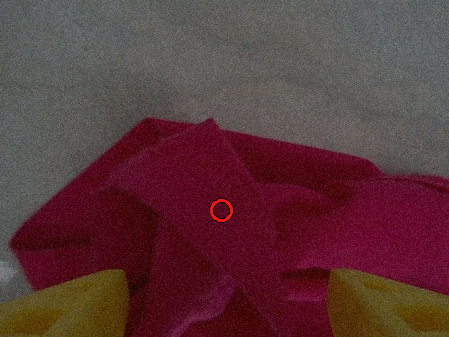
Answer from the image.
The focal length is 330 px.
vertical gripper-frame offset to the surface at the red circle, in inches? up by 0.6
